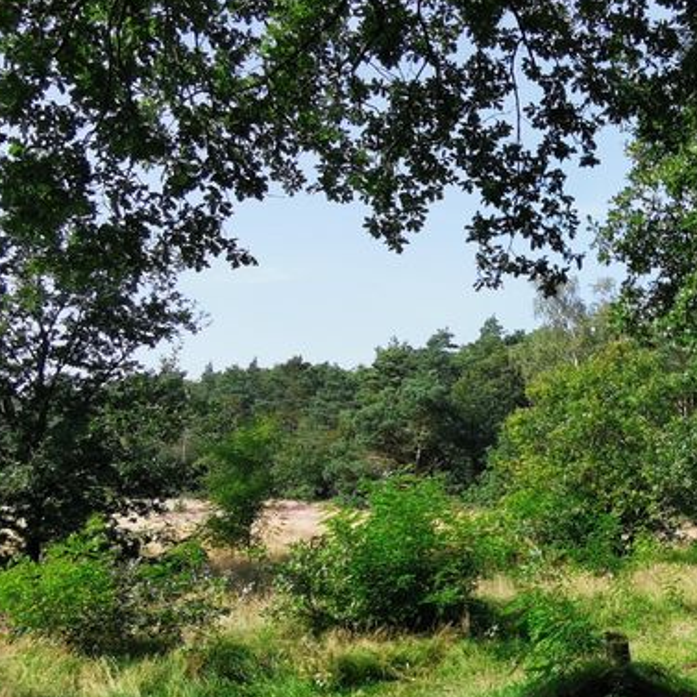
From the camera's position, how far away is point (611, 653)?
768 centimetres

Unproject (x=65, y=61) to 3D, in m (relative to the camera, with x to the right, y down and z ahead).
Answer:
(-2.18, -2.20, 7.28)

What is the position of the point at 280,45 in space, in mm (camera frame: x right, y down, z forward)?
(-599, -2734, 8352)

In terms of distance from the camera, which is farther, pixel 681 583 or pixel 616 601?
pixel 681 583

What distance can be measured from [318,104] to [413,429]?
2605 inches

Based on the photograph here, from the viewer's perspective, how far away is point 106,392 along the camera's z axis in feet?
77.3

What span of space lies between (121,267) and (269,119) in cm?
197

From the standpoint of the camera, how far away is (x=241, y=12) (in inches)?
318

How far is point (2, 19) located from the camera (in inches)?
273

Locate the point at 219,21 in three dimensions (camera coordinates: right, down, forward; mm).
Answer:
(-1097, -2808, 8022)

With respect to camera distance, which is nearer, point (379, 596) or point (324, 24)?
point (324, 24)

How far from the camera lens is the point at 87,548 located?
38.5 ft

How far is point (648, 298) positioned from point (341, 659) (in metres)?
5.88

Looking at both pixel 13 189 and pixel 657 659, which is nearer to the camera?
pixel 13 189

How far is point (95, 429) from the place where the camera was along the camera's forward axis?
22.4 meters

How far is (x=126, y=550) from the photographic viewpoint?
799 inches

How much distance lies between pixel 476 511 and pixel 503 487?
29249 millimetres

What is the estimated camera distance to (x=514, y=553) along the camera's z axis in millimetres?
13680

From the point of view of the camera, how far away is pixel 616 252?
35.8 feet

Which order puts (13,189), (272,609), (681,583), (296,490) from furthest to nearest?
(296,490) → (681,583) → (272,609) → (13,189)

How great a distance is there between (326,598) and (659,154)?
6.99 meters

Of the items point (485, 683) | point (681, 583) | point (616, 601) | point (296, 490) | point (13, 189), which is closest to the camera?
point (13, 189)

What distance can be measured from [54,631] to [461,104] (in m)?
7.69
